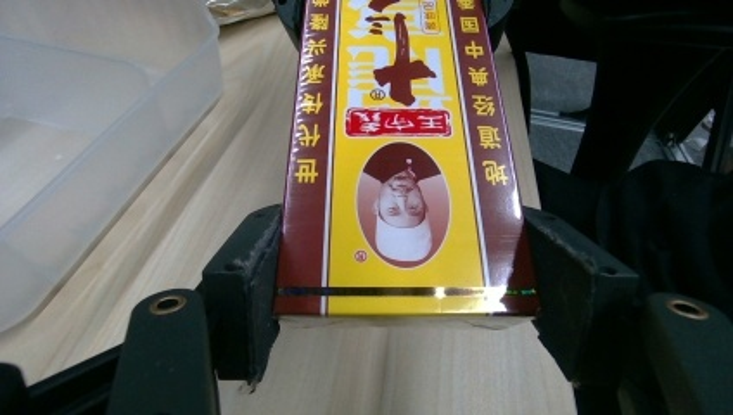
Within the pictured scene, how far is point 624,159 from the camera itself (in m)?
0.471

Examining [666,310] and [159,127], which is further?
[159,127]

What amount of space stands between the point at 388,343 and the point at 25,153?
254 mm

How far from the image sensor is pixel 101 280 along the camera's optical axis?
18.5 centimetres

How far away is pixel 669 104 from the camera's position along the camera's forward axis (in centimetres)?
41.8

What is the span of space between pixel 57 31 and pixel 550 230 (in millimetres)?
367

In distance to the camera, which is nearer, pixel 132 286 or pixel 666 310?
pixel 666 310

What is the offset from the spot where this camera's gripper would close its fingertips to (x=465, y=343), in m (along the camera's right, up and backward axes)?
(0.038, -0.057, -0.065)

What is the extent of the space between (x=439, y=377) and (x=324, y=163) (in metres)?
0.122

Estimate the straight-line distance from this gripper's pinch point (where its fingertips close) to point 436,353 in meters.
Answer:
0.088

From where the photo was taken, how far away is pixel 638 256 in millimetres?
275

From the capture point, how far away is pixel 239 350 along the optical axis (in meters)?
0.069

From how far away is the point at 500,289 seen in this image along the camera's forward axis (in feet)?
0.263

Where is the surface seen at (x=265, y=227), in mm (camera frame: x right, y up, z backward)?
(-23, -4, -84)

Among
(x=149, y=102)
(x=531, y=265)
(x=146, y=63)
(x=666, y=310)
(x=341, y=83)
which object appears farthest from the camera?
(x=146, y=63)

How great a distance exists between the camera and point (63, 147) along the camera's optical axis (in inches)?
9.51

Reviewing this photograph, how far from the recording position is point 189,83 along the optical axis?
0.240 m

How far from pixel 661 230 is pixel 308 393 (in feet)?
0.919

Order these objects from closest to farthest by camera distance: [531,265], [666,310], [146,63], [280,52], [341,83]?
[666,310] → [531,265] → [341,83] → [146,63] → [280,52]

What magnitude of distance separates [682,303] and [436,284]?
0.042m

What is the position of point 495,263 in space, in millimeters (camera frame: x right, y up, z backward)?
(28, -12, -83)

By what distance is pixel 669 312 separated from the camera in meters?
0.060

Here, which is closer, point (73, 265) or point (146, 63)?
point (73, 265)

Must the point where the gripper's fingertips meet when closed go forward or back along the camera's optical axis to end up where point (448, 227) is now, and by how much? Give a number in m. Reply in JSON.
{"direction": "back", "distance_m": 0.027}

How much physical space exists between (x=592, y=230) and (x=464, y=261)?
28.2cm

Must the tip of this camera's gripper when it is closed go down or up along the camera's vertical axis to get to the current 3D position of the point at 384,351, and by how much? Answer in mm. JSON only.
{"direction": "down", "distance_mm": 59}

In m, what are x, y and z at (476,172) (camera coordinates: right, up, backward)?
(0.027, 0.009, -0.094)
